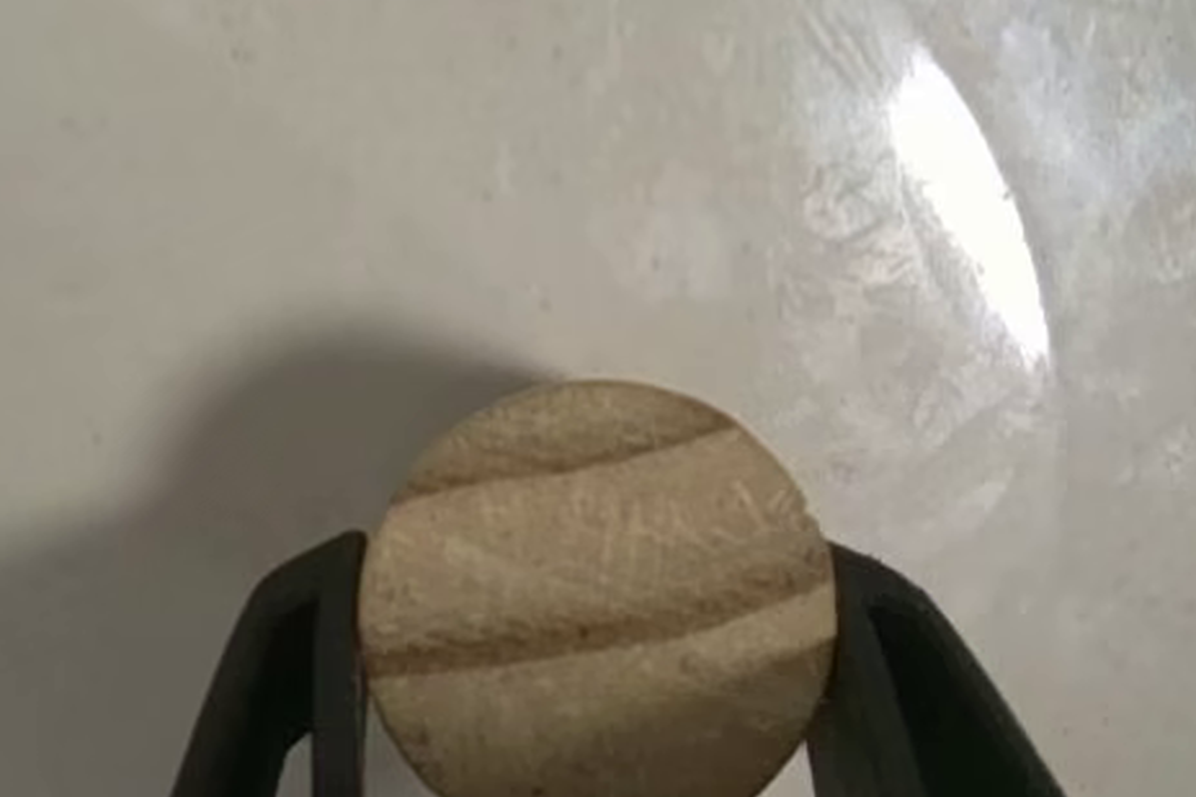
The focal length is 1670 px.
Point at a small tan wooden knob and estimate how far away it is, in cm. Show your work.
Position in the image: (604, 579)
Opposite edges: (359, 616), (833, 616)
Size in pixels = 833 - 359 = 474 px
Real size ≈ 3.1 cm
Depth = focal length * real size / size in pixels = 1670 * 3.1 / 474 = 10.9 cm
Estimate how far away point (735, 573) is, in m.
0.109
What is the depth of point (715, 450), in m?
0.109
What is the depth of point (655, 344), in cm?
13.8
